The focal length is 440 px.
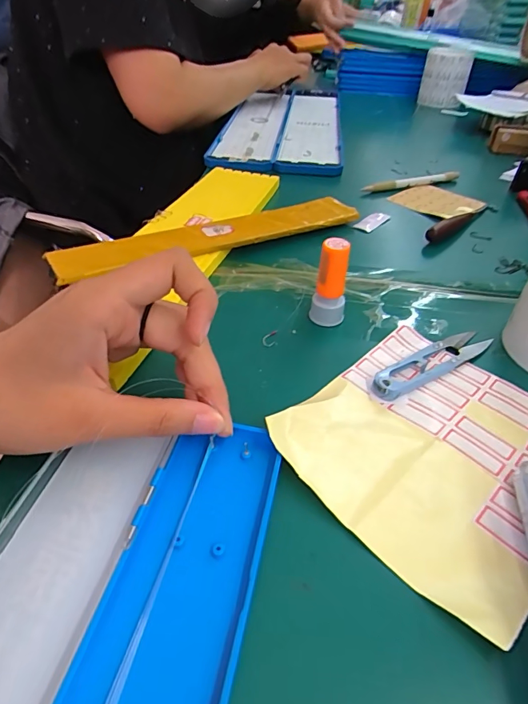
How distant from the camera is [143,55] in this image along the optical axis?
616 mm

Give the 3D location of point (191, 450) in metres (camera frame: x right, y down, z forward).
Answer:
(-0.037, 0.049, 0.220)

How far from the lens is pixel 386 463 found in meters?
0.223

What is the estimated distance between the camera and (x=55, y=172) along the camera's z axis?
0.747m

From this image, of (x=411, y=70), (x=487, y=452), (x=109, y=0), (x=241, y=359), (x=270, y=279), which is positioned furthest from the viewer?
(x=411, y=70)

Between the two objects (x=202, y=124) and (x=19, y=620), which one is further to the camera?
(x=202, y=124)

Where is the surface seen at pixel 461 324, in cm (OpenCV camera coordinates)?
(14.5, -2.0, 32.0)

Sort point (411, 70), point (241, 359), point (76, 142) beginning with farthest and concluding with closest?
point (411, 70)
point (76, 142)
point (241, 359)

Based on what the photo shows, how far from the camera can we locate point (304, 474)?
211 mm

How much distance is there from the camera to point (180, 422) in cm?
21.1

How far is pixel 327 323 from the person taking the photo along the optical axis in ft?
1.035

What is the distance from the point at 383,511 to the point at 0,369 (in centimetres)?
18.2

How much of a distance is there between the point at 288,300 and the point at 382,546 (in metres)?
0.197

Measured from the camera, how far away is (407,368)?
0.277 meters

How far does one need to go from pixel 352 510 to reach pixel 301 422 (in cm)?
5.3

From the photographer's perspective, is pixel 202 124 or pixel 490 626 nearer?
pixel 490 626

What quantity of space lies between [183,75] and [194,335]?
62.3 cm

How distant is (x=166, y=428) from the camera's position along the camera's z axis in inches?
8.21

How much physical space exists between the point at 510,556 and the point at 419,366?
0.121 m

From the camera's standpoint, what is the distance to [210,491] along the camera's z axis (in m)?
0.209

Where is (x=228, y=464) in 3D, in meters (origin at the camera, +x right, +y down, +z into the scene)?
(-0.018, 0.057, 0.221)

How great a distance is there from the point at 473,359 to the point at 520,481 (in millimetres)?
94
